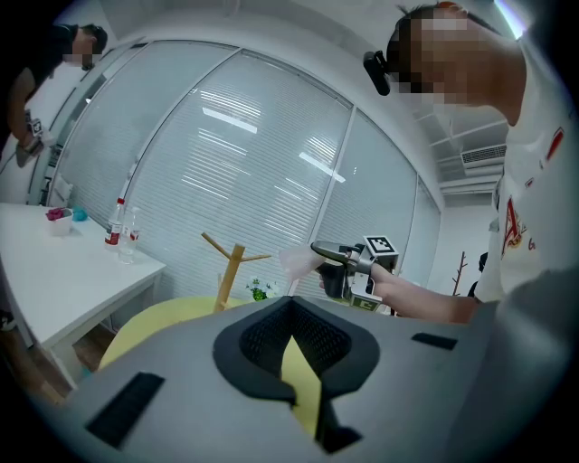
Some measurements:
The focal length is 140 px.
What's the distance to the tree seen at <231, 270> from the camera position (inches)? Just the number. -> 9.8
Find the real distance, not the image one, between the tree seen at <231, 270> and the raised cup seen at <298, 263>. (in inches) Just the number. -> 5.6
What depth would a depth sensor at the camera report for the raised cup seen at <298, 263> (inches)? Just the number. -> 11.8
